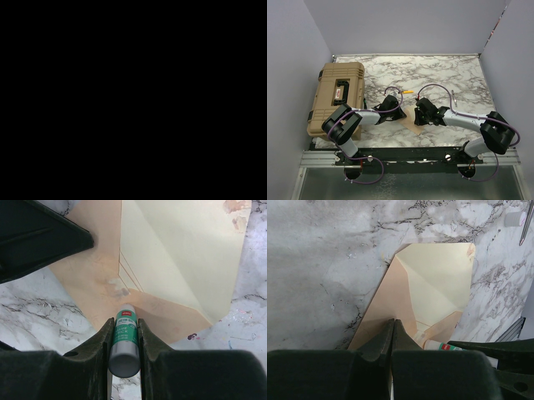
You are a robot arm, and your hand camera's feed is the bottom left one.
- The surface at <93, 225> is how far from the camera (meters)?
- Roughly 0.150 meters
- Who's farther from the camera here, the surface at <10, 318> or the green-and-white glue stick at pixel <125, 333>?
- The surface at <10, 318>
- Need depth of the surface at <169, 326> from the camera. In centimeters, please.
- Roughly 16.5 centimeters
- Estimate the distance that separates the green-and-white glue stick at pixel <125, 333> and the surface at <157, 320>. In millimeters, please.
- Roughly 61 millimeters
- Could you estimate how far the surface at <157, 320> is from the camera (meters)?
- Roughly 0.166 meters
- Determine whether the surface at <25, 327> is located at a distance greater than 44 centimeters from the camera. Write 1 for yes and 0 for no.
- 0
